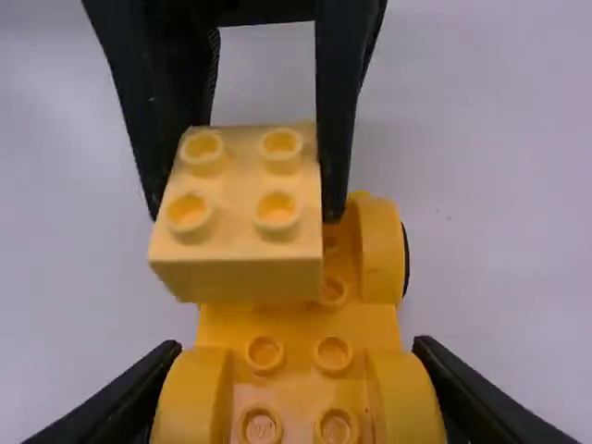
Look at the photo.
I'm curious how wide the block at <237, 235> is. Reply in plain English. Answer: Something like 1.3in.
